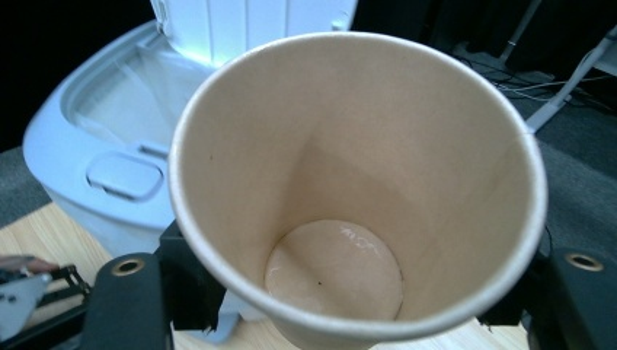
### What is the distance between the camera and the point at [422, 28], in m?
I'd say 1.482 m.

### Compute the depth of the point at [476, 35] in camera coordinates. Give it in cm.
About 192.4 cm.

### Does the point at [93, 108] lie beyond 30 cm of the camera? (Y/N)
N.

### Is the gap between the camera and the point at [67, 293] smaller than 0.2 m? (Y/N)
N.

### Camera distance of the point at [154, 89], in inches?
That's 11.0 in.

